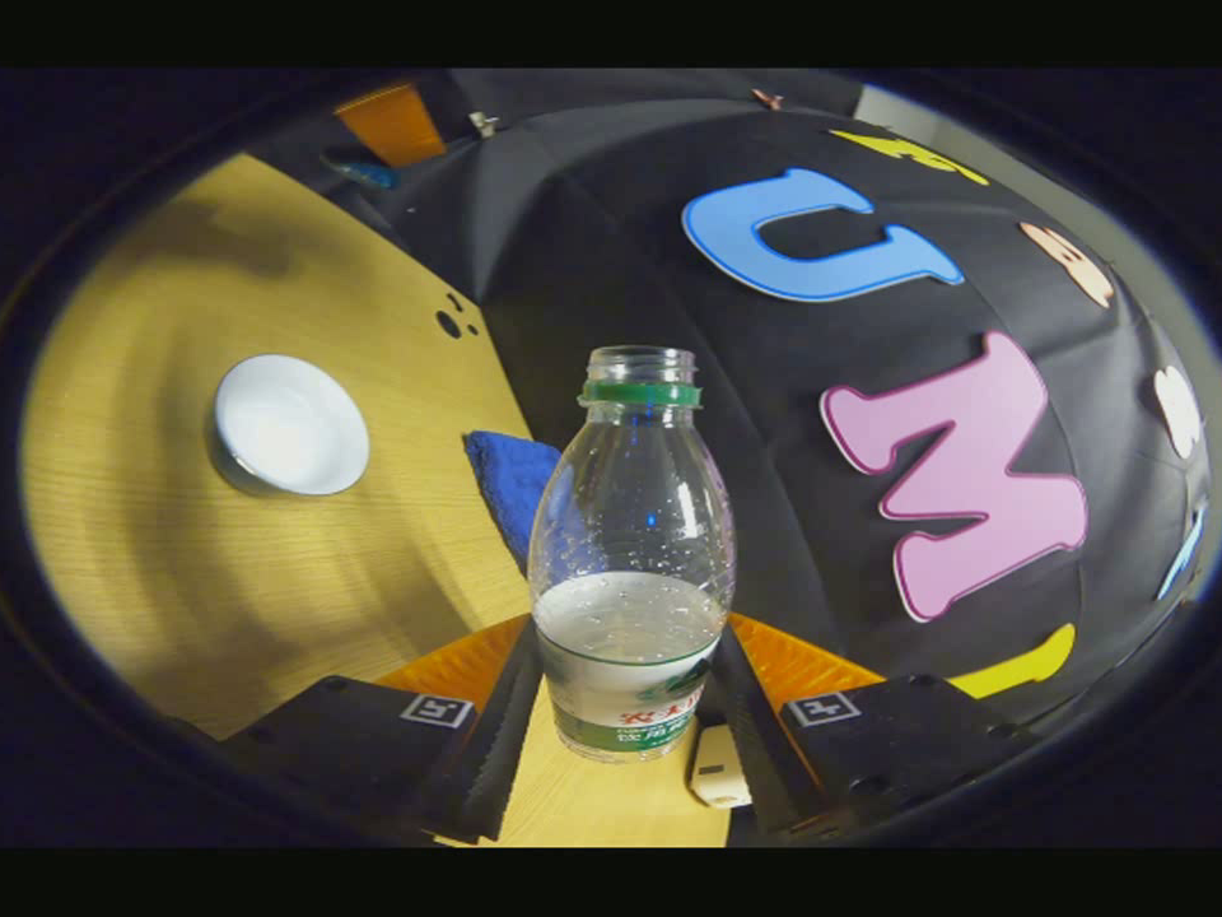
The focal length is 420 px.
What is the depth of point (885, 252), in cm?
44.0
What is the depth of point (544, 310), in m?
0.622
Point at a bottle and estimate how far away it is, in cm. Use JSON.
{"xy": [633, 555], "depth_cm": 10.5}
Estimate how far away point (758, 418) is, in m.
0.538
